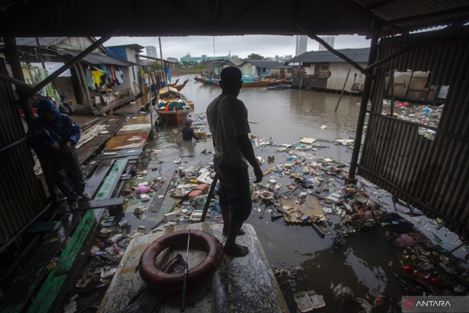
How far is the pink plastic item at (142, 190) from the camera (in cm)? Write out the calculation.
Edges: (135, 191), (150, 188)
Real size ≈ 36.8 cm
Apparent size = sqrt((150 - 135)^2 + (191 - 188)^2) = 15 px
Focal length ≈ 230 px
Depth = focal length * real size / apparent size = 230 * 36.8 / 15 = 564.3 cm
